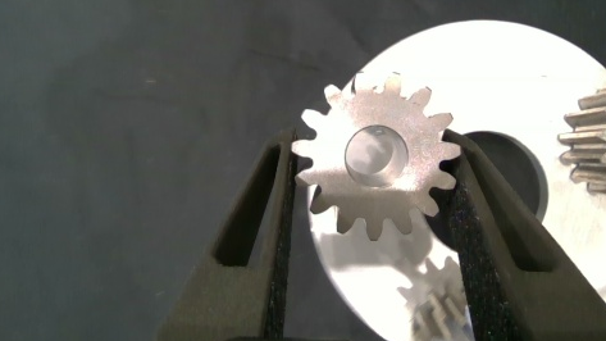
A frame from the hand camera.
Relative to the camera, the silver disc plate at column 525, row 86 sits at a depth of 16 centimetres.
From where the picture was taken, the smaller gear at column 376, row 203 is about 10 centimetres away.
The image puts pixel column 258, row 209 at a depth of 10 centimetres.
